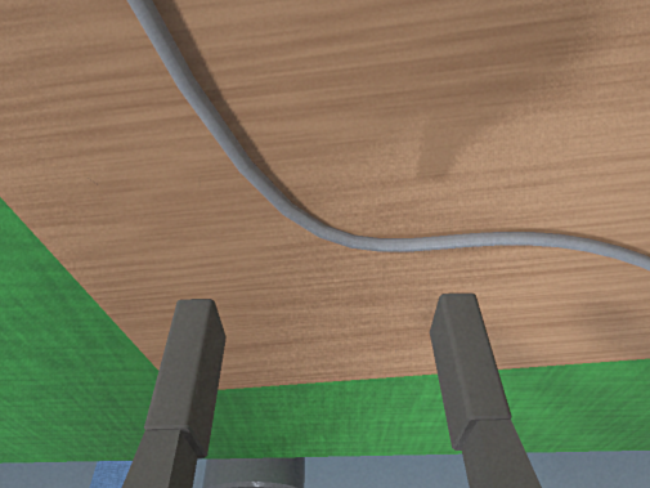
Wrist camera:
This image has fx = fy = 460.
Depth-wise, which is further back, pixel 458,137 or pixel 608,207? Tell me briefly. Pixel 608,207 is deeper.
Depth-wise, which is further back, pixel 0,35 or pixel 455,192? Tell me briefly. Pixel 455,192 is deeper.
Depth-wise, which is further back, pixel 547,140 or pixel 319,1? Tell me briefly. Pixel 547,140 is deeper.
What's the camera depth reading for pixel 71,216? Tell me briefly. Estimated at 170 mm.
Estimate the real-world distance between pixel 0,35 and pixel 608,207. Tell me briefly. About 200 mm apart.
